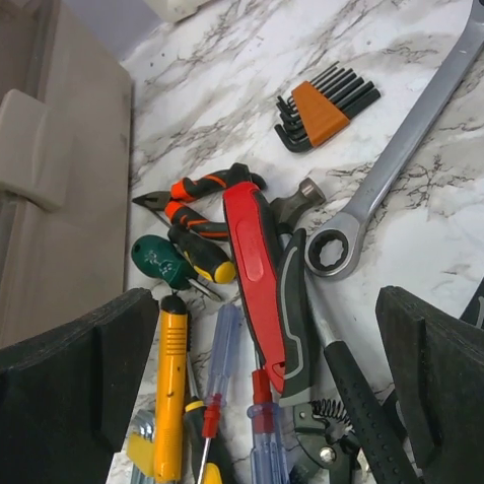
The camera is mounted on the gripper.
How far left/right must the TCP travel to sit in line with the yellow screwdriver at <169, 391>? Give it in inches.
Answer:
Just about 2.7 inches left.
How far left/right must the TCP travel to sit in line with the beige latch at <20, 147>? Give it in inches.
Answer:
Just about 7.4 inches left.
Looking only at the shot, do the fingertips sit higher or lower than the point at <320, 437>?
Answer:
The fingertips are higher in the shot.
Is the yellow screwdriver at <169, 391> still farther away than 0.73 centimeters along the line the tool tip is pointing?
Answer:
Yes
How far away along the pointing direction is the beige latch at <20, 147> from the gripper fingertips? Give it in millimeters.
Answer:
Still 166 millimeters.
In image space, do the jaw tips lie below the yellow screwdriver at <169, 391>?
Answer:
No.
